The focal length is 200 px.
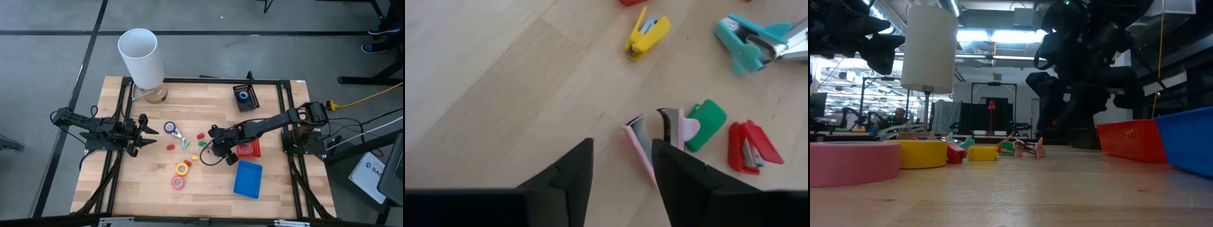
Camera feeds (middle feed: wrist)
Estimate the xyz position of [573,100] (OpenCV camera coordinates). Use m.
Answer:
(-0.023, -0.009, 0.147)

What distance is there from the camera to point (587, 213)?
13.3 centimetres

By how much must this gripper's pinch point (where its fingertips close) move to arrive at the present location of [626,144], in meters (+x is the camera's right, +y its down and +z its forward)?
(0.004, 0.004, 0.039)

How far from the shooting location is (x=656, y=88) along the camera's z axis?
162mm

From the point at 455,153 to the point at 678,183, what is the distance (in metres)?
0.13

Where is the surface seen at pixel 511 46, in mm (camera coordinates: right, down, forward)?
(-68, -48, 146)

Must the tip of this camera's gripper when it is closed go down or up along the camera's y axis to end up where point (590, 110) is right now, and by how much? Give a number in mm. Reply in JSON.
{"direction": "up", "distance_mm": 21}

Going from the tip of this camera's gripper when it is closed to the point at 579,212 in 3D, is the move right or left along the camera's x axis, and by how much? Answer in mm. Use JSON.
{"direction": "left", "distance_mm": 20}

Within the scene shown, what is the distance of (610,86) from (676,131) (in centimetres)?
5.7

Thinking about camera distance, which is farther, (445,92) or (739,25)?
(739,25)

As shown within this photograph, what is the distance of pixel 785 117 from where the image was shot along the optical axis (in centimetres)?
18.1

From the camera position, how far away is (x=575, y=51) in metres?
0.15

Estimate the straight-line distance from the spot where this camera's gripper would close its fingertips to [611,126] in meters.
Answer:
0.04

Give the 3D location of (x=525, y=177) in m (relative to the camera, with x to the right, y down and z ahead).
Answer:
(-0.051, 0.041, 0.130)

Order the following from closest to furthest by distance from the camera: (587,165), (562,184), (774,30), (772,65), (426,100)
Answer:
(562,184) < (587,165) < (426,100) < (774,30) < (772,65)

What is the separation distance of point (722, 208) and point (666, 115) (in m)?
0.09

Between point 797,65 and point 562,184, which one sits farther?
point 797,65

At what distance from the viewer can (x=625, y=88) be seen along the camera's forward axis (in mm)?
157

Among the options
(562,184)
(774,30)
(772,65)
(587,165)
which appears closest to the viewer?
(562,184)

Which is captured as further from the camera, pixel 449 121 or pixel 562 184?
pixel 449 121

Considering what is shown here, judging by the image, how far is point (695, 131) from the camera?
0.448 feet

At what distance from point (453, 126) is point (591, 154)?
0.10 m

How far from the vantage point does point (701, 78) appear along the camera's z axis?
6.77 inches

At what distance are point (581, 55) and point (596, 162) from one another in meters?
0.08

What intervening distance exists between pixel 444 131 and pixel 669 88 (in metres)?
0.16

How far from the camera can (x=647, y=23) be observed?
0.520 feet

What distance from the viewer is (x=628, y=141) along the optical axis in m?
0.15
